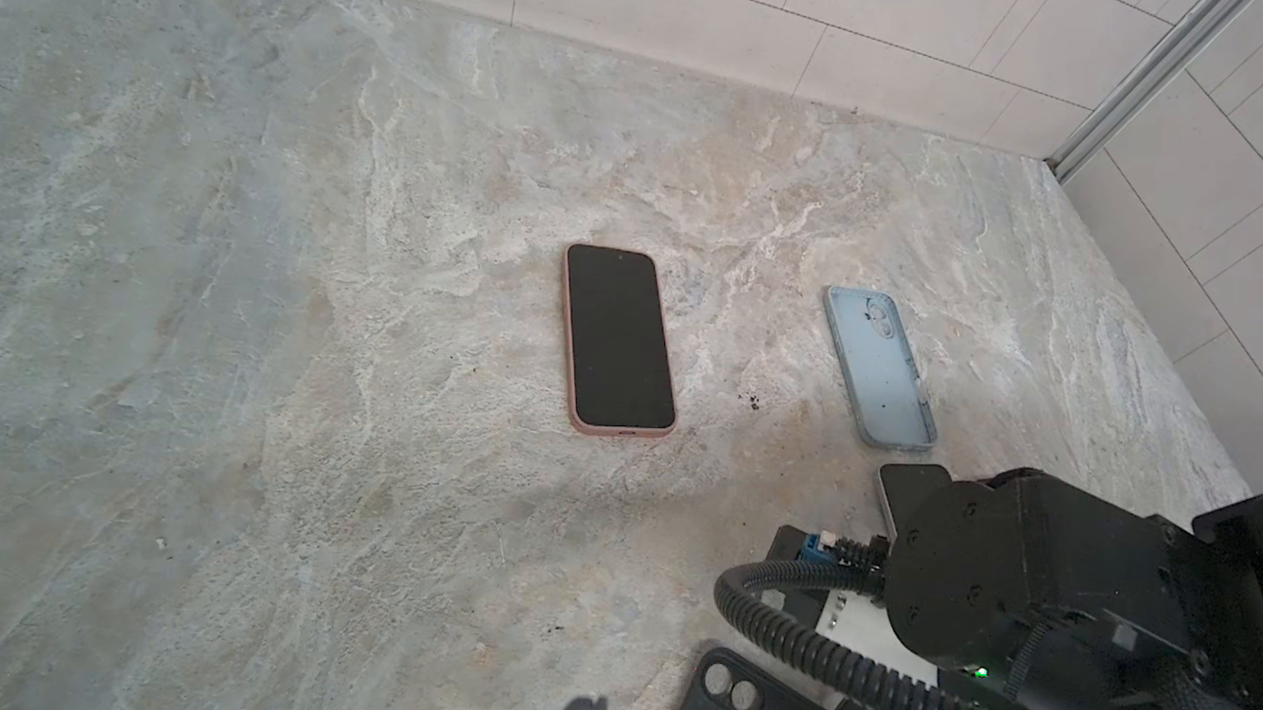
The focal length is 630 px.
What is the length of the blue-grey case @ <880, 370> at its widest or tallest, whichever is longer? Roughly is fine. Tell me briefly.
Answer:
Probably 146 millimetres.
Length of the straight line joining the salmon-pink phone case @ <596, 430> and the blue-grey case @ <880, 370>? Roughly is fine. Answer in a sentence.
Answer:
My estimate is 261 millimetres.
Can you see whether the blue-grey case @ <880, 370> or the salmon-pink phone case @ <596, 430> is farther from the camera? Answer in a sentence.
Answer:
My answer is the blue-grey case.
